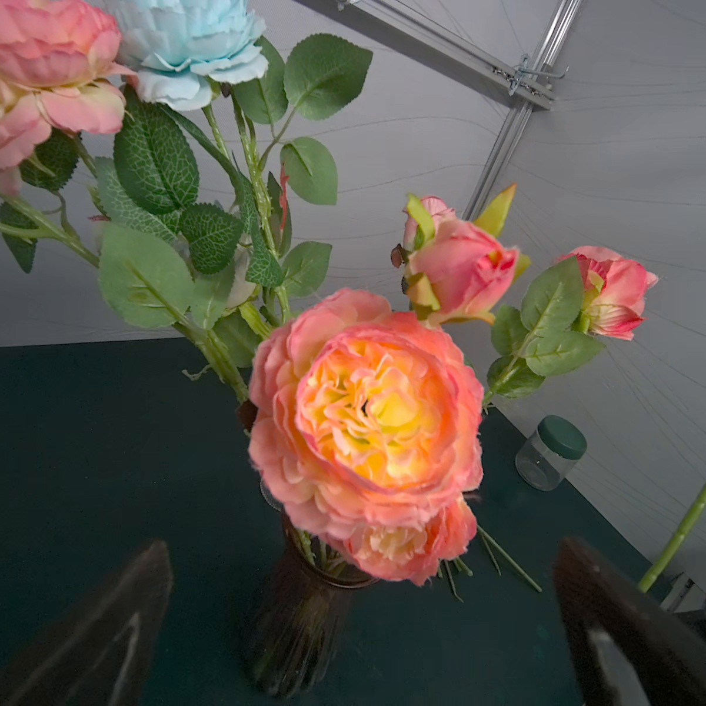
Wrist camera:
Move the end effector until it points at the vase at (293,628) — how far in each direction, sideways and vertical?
Left: 0.057 meters, down: 0.265 meters.
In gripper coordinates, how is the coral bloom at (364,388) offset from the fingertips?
Right: 0.001 meters, up: 0.018 meters, forward: 0.046 meters.
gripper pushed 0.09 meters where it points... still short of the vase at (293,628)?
Yes.
